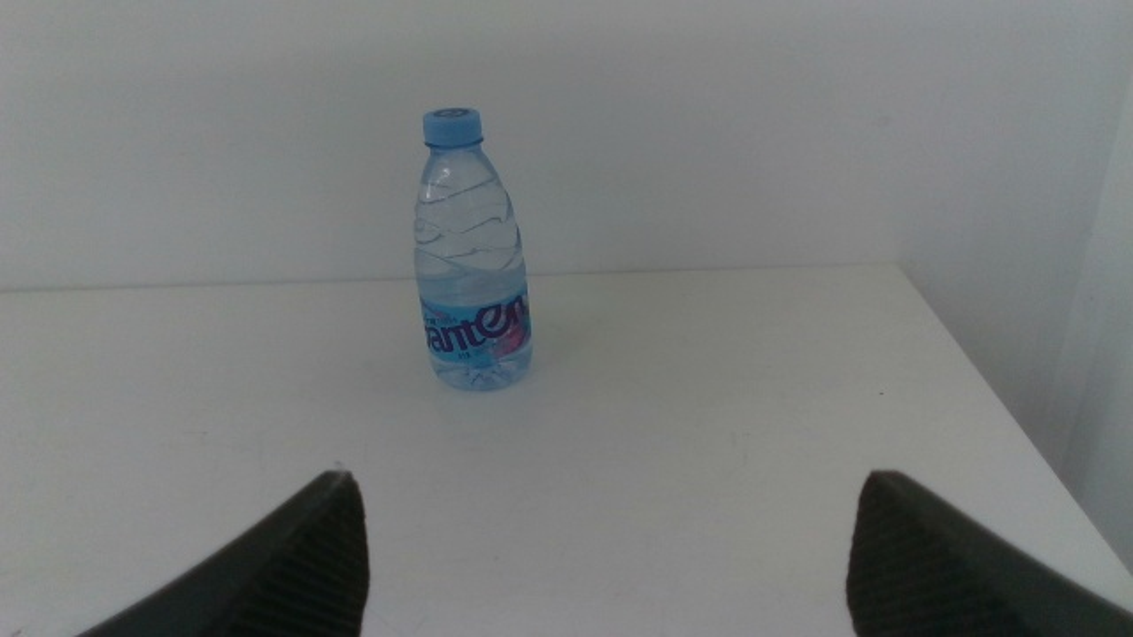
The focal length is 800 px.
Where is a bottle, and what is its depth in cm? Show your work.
Pixel: (470, 266)
Endpoints: (444, 110), (489, 390)
Size in pixels = √((489 - 444)² + (390 - 110)²) = 284 px
True size ≈ 16.8 cm
Distance = focal length × true size / size in pixels = 800 × 16.8 / 284 = 47.3 cm
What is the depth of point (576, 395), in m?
0.489
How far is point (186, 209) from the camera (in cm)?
66.0
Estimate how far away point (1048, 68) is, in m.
0.569
